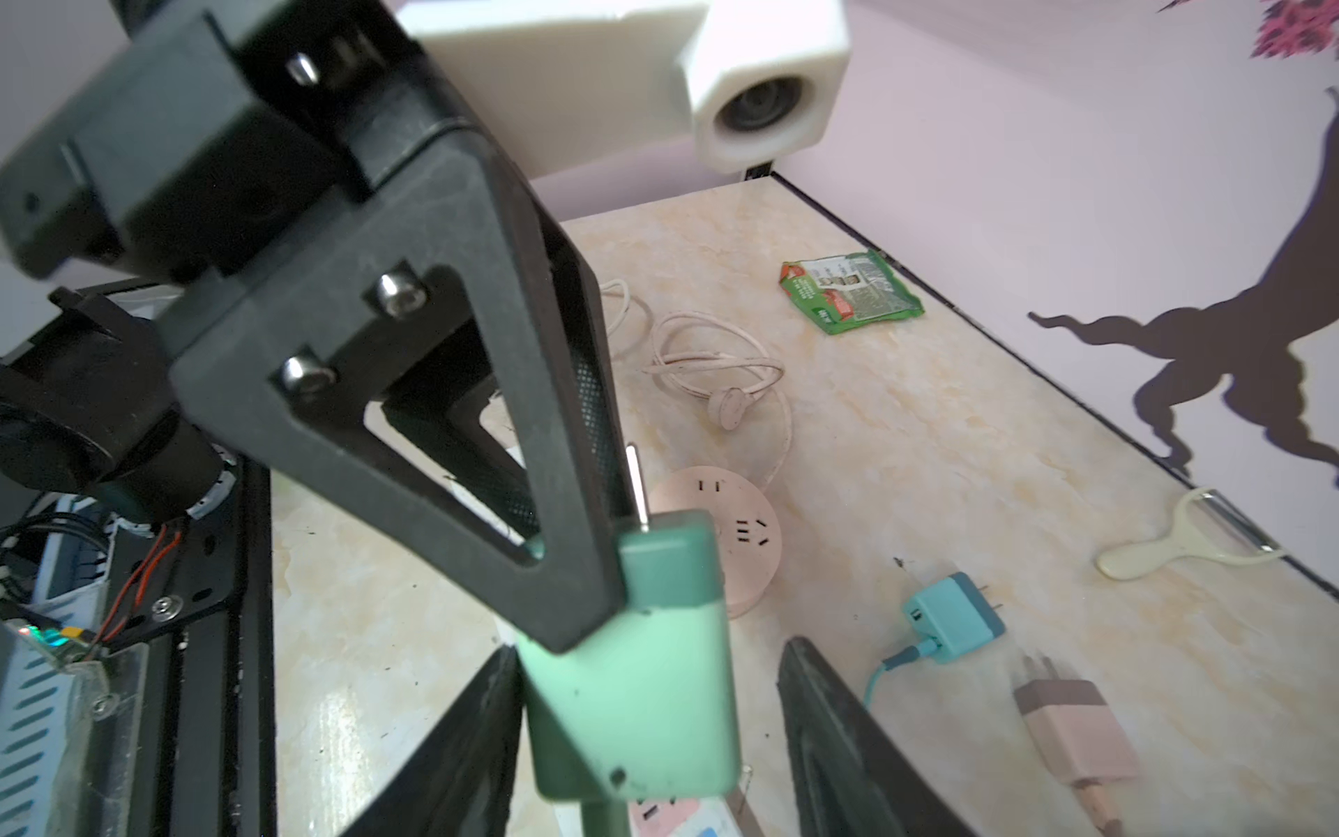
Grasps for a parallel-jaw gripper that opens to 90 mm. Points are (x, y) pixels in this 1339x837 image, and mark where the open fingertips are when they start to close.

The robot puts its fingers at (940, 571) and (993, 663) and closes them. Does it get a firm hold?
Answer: Yes

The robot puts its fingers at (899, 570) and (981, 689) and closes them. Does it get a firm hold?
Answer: Yes

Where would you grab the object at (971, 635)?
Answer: [[893, 587], [956, 684]]

